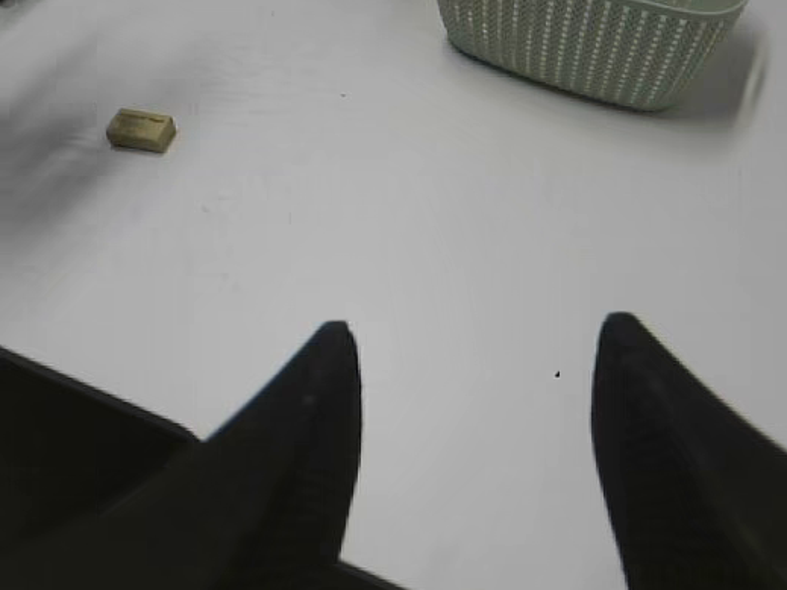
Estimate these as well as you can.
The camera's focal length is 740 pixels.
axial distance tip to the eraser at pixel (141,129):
0.329 m
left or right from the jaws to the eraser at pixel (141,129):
Left
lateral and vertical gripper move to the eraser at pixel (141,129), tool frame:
Left: 0.193 m, down: 0.060 m
